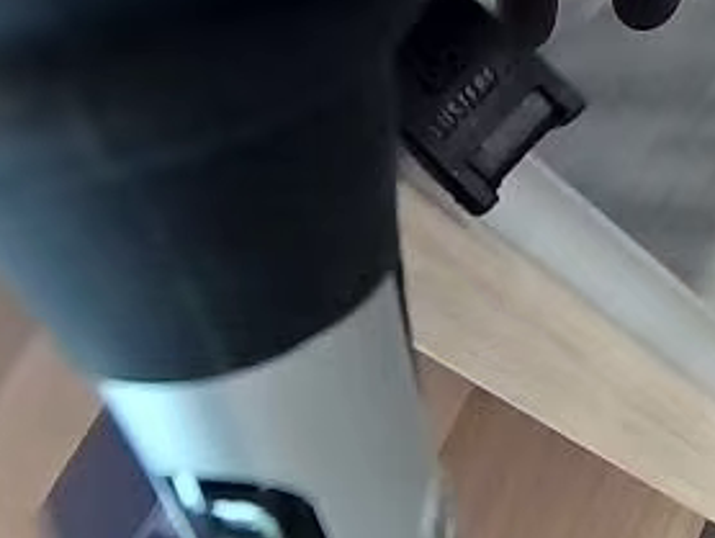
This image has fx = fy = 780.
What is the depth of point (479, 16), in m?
0.120
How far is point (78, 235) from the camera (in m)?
0.050
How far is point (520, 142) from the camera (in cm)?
12.0
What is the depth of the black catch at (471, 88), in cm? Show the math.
Physical span: about 2.3 cm
Edge pixels: (411, 154), (514, 42)
Span in the image = sqrt((514 - 411)^2 + (154 - 42)^2) = 152 px
Depth = focal length * physical span / span in the image = 780 * 2.3 / 152 = 11.8 cm
